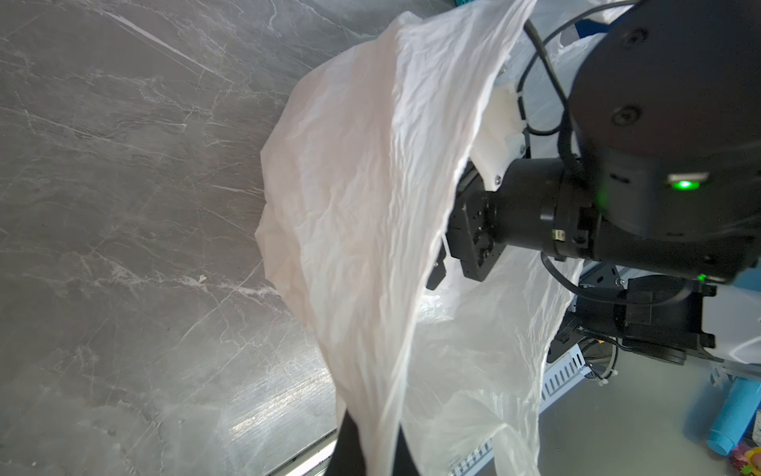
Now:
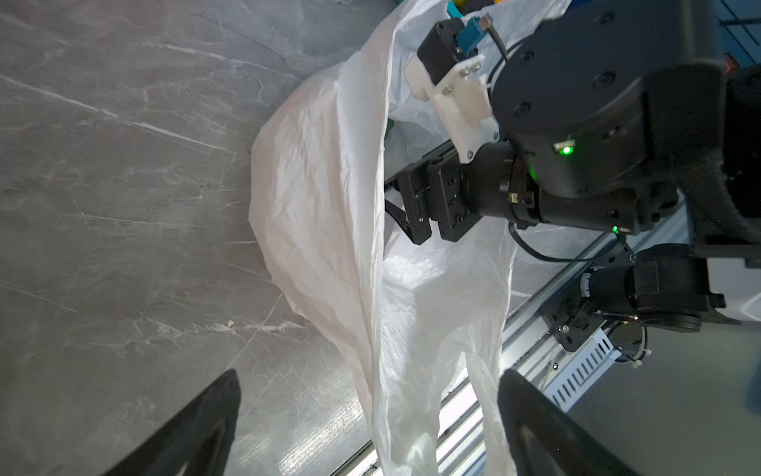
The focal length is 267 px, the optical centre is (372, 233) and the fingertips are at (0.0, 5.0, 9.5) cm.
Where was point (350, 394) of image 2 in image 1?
[326, 375]
